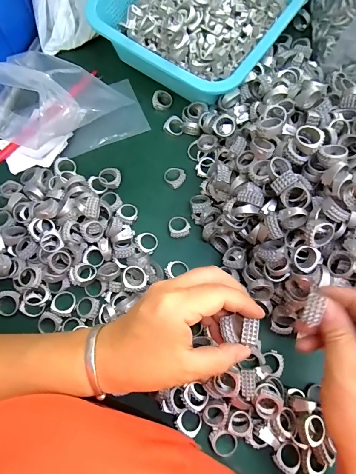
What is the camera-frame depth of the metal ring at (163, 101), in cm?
39.7
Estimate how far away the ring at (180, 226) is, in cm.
35.5
